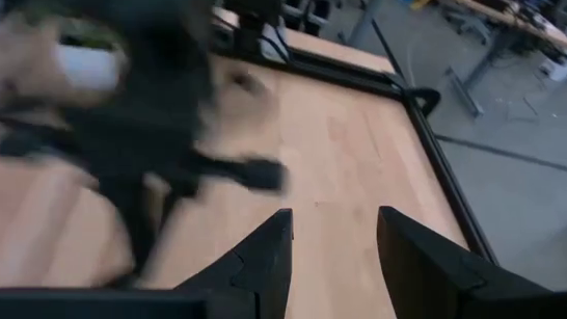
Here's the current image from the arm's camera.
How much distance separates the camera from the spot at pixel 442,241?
7.7 centimetres.
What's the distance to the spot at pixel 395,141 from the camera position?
63.4 centimetres.
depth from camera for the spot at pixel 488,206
200.5 centimetres.
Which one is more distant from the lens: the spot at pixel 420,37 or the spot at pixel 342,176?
The spot at pixel 420,37.
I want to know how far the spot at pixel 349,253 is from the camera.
43.3 centimetres.
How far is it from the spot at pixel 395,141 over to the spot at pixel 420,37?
344.6 centimetres.
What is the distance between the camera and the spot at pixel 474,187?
208.6 centimetres.
